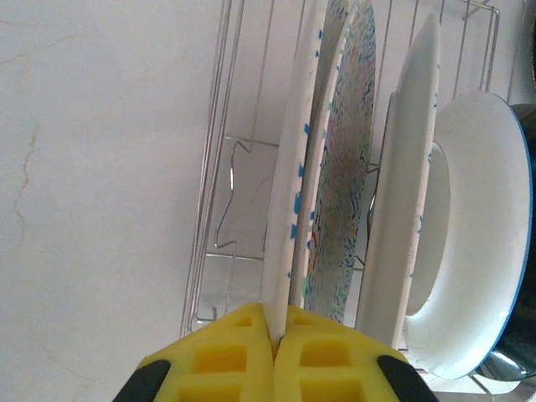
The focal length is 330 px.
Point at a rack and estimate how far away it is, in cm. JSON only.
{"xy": [235, 250], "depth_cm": 32.3}
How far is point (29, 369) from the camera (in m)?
0.293
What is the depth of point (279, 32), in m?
0.318
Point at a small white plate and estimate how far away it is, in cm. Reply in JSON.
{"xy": [470, 267], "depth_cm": 17.0}
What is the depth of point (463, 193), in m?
0.182
